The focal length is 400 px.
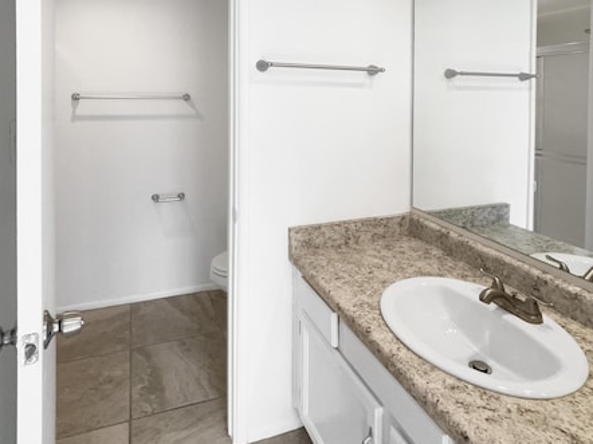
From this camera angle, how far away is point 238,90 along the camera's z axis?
1473 mm

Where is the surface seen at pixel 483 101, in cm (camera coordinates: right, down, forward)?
(72, -47, 155)

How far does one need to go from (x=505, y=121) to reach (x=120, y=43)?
2339 mm

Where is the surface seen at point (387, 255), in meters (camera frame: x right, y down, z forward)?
(0.36, 0.13, 1.63)

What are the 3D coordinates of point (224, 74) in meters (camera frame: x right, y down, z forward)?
(-0.52, -1.07, 2.83)

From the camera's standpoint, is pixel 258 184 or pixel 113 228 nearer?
pixel 258 184

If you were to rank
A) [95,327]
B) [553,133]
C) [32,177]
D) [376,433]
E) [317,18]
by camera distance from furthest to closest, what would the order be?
[95,327], [317,18], [553,133], [376,433], [32,177]

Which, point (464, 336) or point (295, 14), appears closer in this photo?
point (464, 336)

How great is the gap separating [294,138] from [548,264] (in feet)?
3.16

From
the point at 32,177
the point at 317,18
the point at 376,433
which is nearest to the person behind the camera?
the point at 32,177

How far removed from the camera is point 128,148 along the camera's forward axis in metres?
2.71

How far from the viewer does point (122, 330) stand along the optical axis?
2.56 meters

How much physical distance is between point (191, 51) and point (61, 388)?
2168 mm

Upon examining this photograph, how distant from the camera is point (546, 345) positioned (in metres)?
1.02

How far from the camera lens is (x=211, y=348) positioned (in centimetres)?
240

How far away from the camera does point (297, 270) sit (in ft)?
5.46

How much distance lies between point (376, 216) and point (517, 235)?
560 millimetres

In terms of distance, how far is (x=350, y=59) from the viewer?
1623mm

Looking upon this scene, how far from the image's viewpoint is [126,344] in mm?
2426

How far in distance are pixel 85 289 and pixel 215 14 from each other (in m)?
2.11

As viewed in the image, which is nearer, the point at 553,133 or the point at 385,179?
the point at 553,133

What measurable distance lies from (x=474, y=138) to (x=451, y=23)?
48cm

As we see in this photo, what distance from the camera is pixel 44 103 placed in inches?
31.2
